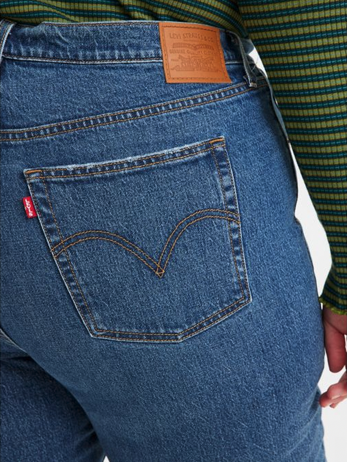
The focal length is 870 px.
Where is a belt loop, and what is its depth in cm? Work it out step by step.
Pixel: (244, 55)
Opposite edges: (235, 32), (253, 86)
Apparent span = √((253 − 235)² + (86 − 32)²) = 57 px
Actual span ≈ 4.9 cm
Depth = focal length × actual span ÷ apparent span = 870 × 4.9 ÷ 57 = 74.8 cm
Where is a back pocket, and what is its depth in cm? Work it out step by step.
Pixel: (146, 240)
Opposite edges: (27, 183), (248, 288)
Apparent span = √((248 − 27)² + (288 − 183)²) = 245 px
Actual span ≈ 19.5 cm
Depth = focal length × actual span ÷ apparent span = 870 × 19.5 ÷ 245 = 69.2 cm
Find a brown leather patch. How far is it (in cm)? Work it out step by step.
Pixel: (192, 53)
Opposite edges: (158, 23), (231, 82)
Apparent span = √((231 − 158)² + (82 − 23)²) = 94 px
Actual span ≈ 7.7 cm
Depth = focal length × actual span ÷ apparent span = 870 × 7.7 ÷ 94 = 71.3 cm
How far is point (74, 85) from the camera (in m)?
0.692
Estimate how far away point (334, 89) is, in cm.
70.4
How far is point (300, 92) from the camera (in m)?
0.711
